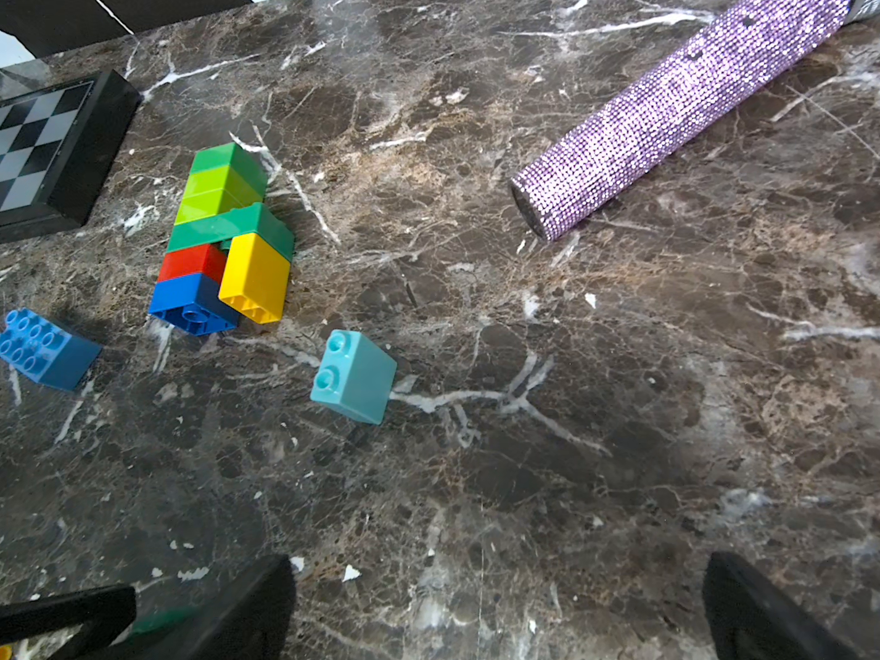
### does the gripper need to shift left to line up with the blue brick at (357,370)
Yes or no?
yes

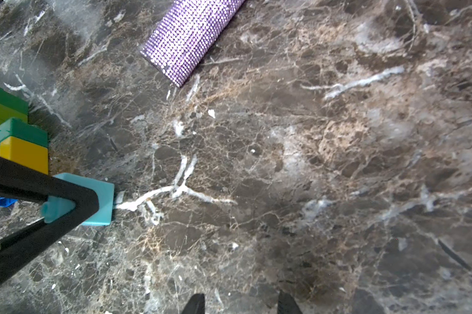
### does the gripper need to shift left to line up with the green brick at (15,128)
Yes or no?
yes

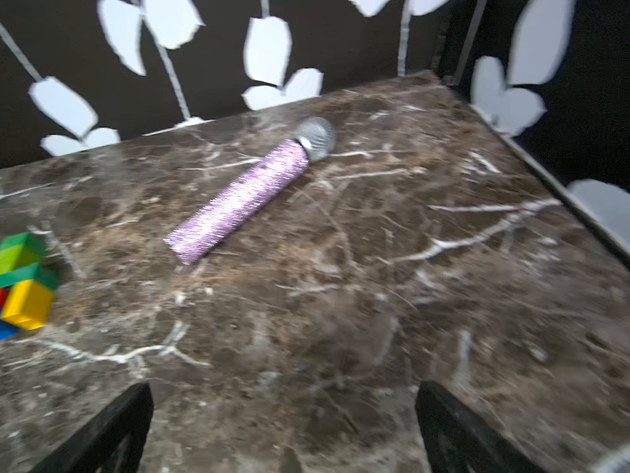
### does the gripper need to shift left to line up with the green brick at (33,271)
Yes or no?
yes

